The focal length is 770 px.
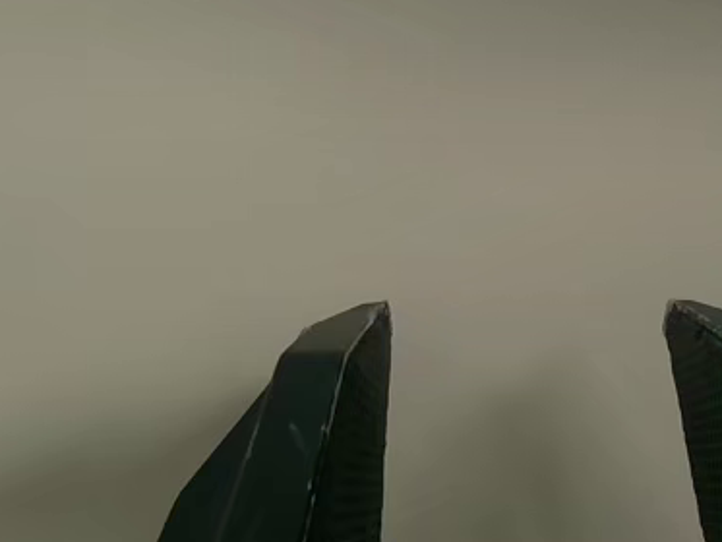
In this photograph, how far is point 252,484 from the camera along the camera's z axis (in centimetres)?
6.8

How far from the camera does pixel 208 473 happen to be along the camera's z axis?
0.070 metres

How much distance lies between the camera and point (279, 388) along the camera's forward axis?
0.076 m

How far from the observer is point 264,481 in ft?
0.222

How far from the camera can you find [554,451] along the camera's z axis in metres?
0.102

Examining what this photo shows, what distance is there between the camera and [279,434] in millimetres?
71

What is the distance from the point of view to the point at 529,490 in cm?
9.9

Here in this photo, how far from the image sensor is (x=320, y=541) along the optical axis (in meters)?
0.065
